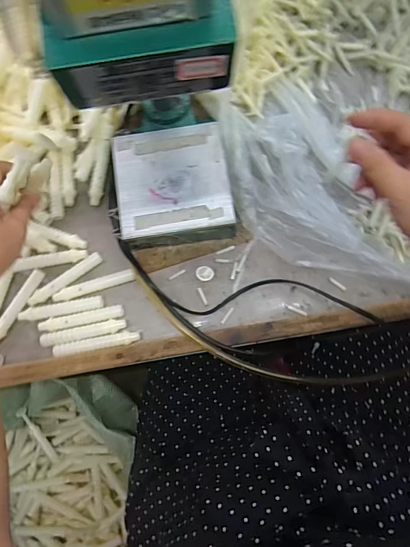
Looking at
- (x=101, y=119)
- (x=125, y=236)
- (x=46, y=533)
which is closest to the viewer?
(x=125, y=236)

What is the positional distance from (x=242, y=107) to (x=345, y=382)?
0.36 metres

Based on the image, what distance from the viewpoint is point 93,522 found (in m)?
0.68

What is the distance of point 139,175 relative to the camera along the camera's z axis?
41.7cm

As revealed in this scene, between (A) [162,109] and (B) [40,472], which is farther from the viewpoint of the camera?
(B) [40,472]

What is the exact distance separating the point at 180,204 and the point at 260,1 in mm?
270

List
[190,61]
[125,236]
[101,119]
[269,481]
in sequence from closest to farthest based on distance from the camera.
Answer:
[190,61] → [269,481] → [125,236] → [101,119]

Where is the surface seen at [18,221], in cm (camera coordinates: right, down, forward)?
(-16.7, -4.7, 34.2)

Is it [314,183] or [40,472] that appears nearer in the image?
[314,183]

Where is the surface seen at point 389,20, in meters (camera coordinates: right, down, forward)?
(0.235, -0.322, 0.486)

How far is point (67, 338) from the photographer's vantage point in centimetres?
41.8

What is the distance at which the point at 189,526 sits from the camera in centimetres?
34.4

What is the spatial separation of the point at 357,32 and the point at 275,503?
1.822 feet

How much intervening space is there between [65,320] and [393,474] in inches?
14.08

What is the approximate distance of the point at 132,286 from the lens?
17.30 inches

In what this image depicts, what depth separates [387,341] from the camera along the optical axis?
1.612ft

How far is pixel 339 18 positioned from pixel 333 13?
1.1cm

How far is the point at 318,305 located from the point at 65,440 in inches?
22.12

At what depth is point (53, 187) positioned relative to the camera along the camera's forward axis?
0.46 m

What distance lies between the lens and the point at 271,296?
1.419 ft

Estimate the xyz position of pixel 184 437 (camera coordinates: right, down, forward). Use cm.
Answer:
(-2.5, 19.7, 45.8)

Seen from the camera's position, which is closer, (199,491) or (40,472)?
(199,491)

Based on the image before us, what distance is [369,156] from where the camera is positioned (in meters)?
0.29
